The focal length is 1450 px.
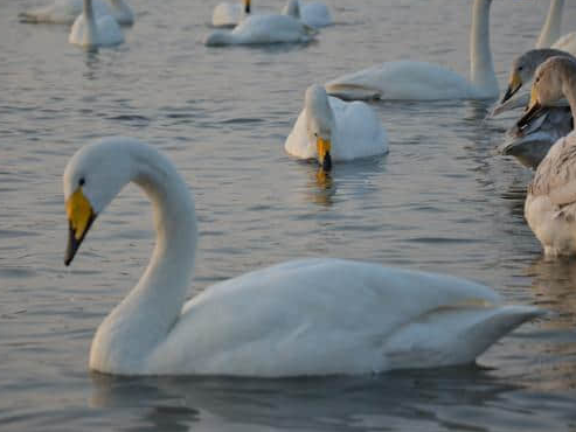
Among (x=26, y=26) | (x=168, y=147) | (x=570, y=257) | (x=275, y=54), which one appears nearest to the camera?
(x=570, y=257)

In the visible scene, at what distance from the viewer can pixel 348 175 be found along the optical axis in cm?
1107

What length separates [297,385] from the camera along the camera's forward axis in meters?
5.87

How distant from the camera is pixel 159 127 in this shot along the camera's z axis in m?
13.2

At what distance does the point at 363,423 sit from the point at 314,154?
613cm

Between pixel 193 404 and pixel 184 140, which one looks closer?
pixel 193 404

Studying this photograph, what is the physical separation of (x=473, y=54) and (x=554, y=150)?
719 cm

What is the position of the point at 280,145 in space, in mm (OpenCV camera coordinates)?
(-60, -609, 12456)

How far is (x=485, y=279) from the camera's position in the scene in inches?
299

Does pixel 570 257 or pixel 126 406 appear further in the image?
pixel 570 257

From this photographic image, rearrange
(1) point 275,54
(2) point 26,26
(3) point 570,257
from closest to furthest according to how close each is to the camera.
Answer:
(3) point 570,257 < (1) point 275,54 < (2) point 26,26

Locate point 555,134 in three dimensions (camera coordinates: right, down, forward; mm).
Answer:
(1840, -558, 9929)

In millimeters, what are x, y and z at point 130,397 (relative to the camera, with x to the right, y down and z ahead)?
(-633, 729, 5810)

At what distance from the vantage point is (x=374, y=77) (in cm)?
1475

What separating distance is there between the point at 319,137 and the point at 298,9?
11900mm

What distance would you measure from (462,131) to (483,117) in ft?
3.25

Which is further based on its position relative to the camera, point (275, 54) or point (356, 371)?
point (275, 54)

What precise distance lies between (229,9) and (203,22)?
1.63ft

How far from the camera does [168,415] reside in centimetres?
564

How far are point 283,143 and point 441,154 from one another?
5.13 ft

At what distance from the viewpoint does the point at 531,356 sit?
625 centimetres

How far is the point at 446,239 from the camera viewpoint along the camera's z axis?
28.1 ft

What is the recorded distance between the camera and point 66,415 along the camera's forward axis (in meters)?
5.65
